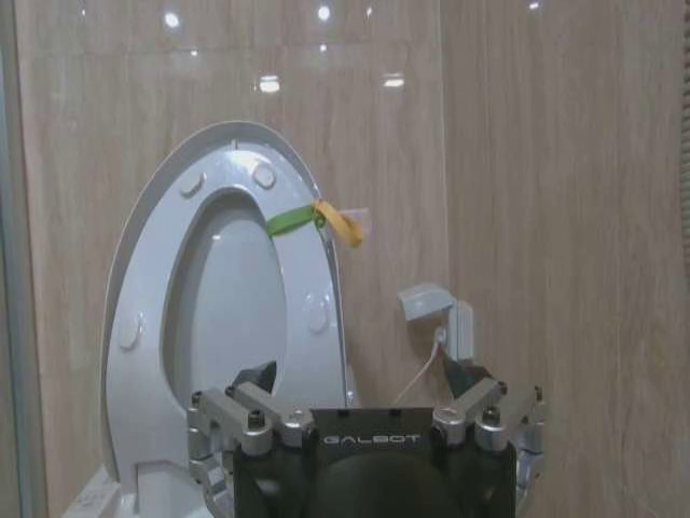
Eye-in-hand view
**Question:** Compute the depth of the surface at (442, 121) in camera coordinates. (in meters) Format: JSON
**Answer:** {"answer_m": 0.925}

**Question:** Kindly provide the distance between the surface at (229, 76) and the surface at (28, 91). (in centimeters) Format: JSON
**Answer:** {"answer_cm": 49.3}

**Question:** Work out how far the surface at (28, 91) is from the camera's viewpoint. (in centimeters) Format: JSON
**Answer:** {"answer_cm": 85.3}

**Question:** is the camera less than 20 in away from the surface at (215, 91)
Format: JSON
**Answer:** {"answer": false}

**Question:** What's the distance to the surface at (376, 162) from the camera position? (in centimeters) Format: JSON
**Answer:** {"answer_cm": 92.1}

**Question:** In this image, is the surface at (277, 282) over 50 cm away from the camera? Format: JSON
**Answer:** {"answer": true}

